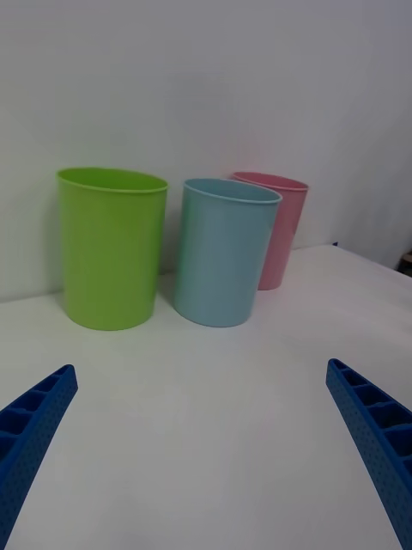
Query: Please tell me the depth of the light blue bin near (x=226, y=252) as seen from the camera. Give it in millimeters.
Result: About 494 mm.
Query: Give a pixel on a pink bin, and its distance along the optical axis in millimeters.
Result: (x=282, y=226), 633 mm
